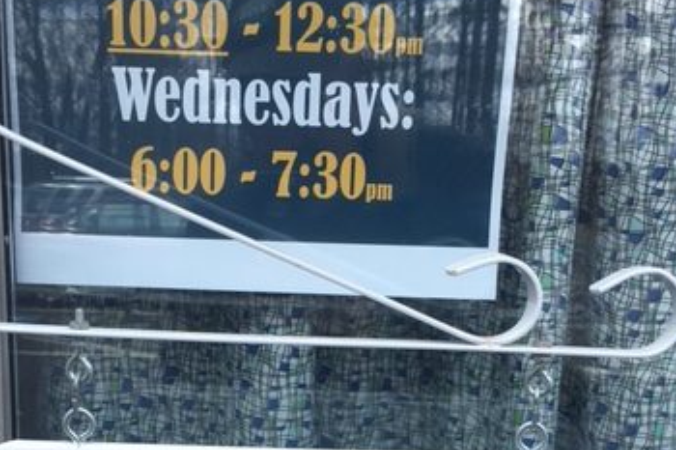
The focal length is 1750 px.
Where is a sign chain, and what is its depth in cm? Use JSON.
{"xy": [78, 387], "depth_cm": 83.9}
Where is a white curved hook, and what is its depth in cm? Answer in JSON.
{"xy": [207, 225], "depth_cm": 76.1}
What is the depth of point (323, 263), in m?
0.81
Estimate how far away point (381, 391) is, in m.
0.85
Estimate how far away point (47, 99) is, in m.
0.81
